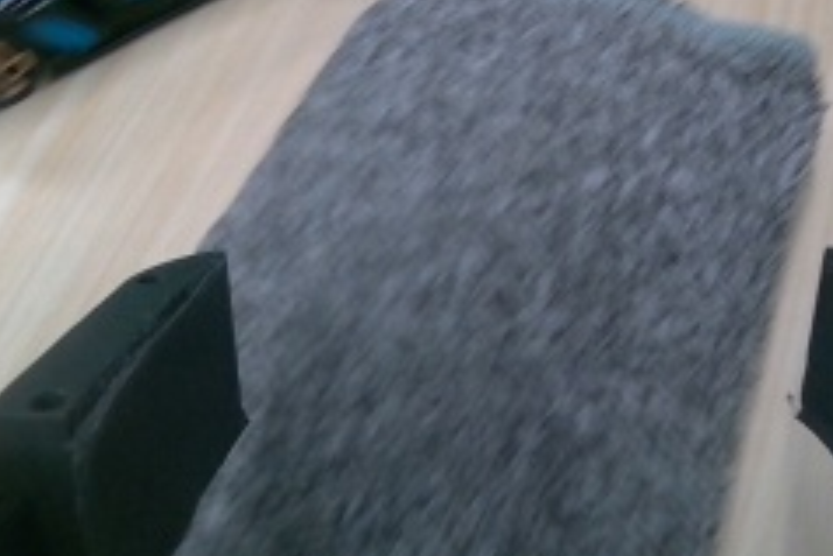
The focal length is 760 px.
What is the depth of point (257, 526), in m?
0.135
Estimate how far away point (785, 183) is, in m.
0.172
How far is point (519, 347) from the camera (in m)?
0.151
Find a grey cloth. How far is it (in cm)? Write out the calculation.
Pixel: (530, 298)
Endpoints: (205, 244), (758, 383)
Apparent span = sqrt((758 - 205)^2 + (383 - 244)^2) = 570 px
Real span: about 12.0 cm
Distance = focal length * real span / apparent span = 760 * 12.0 / 570 = 16.0 cm
